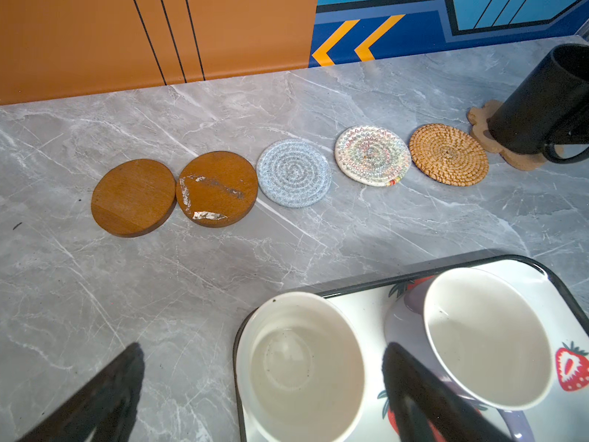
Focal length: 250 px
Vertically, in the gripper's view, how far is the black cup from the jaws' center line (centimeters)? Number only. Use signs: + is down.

-7.1

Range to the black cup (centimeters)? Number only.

29.9

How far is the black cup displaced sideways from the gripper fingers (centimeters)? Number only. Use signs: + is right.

34.6

